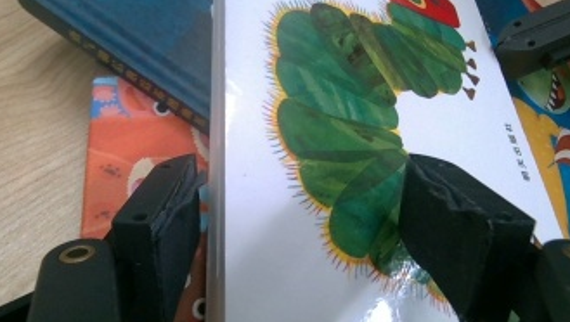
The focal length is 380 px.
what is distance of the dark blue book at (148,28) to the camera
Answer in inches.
Roughly 4.5 inches.
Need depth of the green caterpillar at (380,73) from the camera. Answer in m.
Roughly 0.125 metres from the viewpoint.
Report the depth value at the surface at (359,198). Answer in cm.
The surface at (359,198) sits about 9.5 centimetres away.
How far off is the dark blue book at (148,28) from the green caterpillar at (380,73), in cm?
7.5 centimetres
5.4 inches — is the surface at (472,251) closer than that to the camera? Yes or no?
Yes
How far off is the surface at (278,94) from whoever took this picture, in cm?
Maybe 9.8 centimetres.
